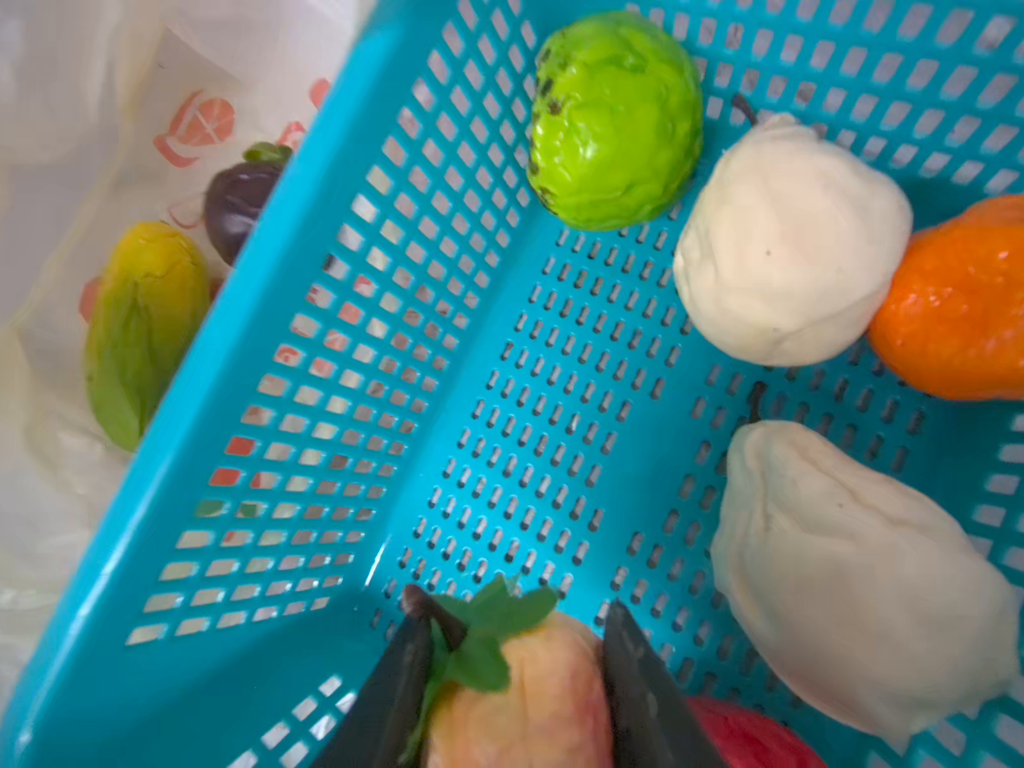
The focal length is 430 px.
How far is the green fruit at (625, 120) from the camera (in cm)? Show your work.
True size ~ 6.4 cm
Opposite edges: (531, 119), (702, 122)
Apparent size = sqrt((702 - 531)**2 + (122 - 119)**2) = 171 px
Distance = focal length * true size / apparent size = 430 * 6.4 / 171 = 16.1 cm
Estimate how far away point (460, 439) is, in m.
0.214
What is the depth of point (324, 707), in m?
0.176
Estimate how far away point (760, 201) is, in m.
0.136
